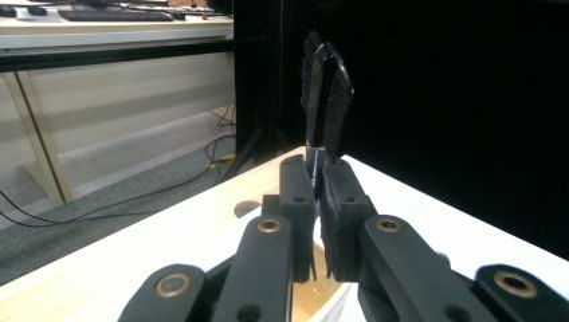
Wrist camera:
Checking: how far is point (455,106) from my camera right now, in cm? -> Looks like 85.3cm.
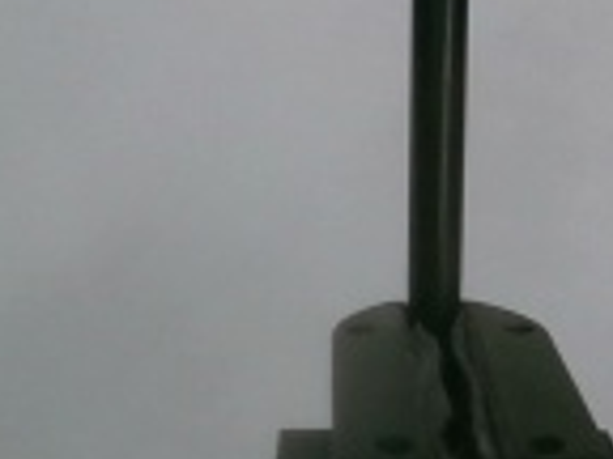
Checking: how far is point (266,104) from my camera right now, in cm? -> Looks like 19.6cm.
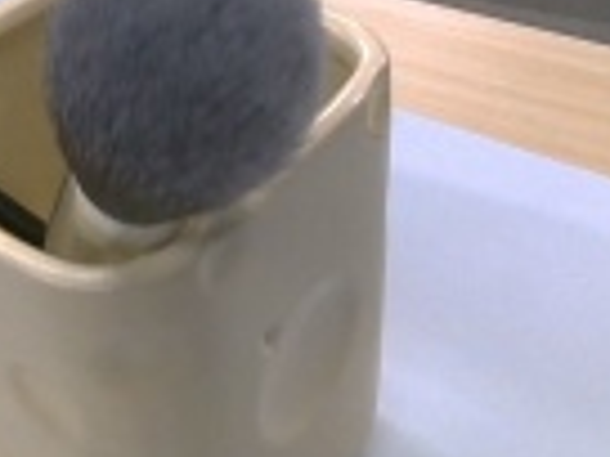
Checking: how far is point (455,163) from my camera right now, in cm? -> Looks like 31.8cm.
